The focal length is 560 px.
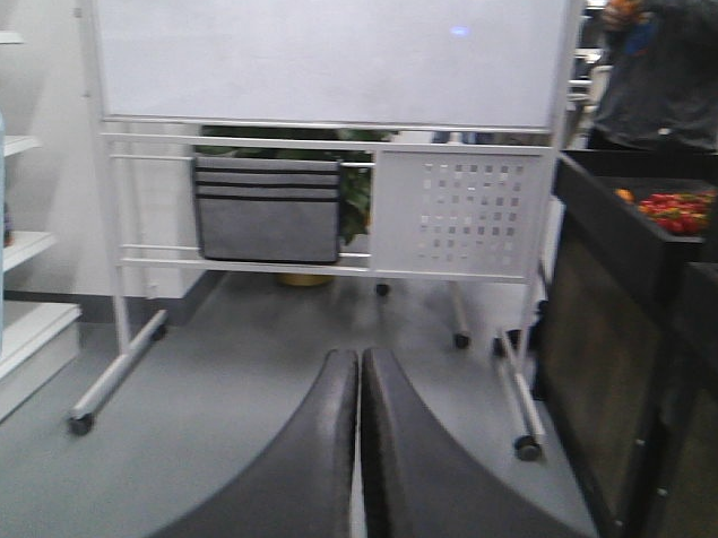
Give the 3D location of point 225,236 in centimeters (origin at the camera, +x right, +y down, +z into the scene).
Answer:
(-37.0, -8.9, 155.6)

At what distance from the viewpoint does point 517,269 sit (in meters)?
1.553

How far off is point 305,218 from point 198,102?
1.328ft

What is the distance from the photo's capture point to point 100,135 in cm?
146.5

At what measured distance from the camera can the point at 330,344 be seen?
1975 millimetres

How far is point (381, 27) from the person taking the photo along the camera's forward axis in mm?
1333

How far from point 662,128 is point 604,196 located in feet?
1.758

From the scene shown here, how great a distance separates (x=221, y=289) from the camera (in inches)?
92.65

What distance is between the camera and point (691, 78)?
1.430 m

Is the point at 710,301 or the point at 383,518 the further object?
the point at 710,301

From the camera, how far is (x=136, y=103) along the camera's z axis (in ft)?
4.738

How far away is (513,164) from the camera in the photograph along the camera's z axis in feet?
4.719

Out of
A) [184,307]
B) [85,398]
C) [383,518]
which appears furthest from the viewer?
[184,307]

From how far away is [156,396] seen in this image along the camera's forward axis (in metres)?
1.687

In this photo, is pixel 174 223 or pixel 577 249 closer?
pixel 577 249

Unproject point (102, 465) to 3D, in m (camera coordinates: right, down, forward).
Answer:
(-0.641, 0.490, 1.429)

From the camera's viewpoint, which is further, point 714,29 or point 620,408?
point 714,29

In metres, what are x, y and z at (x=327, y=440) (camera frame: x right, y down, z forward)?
(-0.005, 0.025, 0.082)

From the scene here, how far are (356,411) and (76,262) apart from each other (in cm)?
215.9

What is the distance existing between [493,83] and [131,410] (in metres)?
1.323

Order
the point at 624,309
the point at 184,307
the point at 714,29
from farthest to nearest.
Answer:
the point at 184,307 > the point at 714,29 > the point at 624,309

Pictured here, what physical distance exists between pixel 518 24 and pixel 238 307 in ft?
4.687

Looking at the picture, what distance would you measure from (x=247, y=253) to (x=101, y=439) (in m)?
0.619
